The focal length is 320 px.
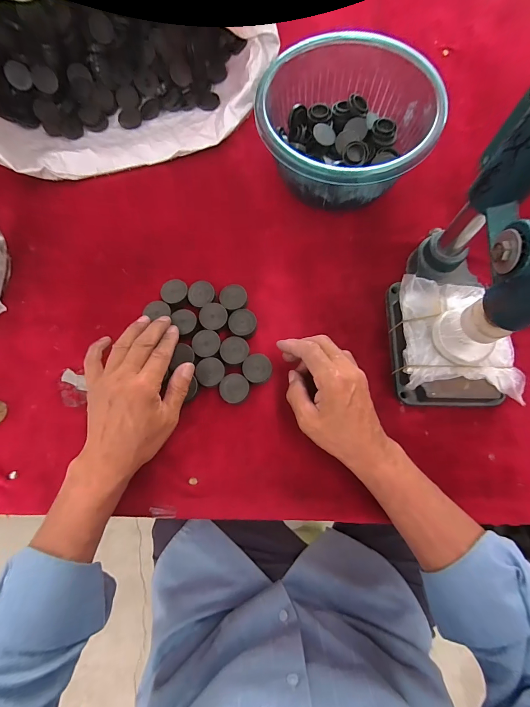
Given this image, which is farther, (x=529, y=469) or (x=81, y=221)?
(x=81, y=221)

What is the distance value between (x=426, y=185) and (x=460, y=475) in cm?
37.1

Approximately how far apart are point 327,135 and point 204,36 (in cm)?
26.4

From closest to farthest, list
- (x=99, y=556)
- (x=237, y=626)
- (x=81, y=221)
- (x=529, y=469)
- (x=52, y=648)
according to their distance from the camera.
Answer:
1. (x=52, y=648)
2. (x=529, y=469)
3. (x=237, y=626)
4. (x=81, y=221)
5. (x=99, y=556)

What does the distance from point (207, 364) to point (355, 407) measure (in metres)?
0.168

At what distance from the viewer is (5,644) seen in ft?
0.804

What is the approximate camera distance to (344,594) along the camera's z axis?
1.445 feet

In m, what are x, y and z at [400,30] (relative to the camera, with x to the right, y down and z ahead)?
(0.223, -0.532, 0.524)

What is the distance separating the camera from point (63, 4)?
0.431 metres

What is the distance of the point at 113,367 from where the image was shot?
0.318m

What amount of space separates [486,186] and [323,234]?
190mm

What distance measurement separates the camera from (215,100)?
1.576 ft

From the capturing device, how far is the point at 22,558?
0.894ft

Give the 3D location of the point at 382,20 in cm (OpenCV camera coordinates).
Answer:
(19.9, -56.3, 54.0)

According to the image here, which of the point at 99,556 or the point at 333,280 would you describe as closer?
the point at 333,280

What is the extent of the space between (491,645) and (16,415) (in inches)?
20.22

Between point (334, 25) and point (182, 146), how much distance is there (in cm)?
36.2

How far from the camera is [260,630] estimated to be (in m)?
0.379

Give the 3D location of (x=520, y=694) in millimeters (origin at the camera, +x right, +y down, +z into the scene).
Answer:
(197, 263, 246)

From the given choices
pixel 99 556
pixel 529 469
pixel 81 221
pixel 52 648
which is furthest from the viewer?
pixel 99 556

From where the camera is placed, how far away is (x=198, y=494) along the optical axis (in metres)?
0.340

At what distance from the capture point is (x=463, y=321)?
0.952 ft

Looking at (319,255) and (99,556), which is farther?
(99,556)
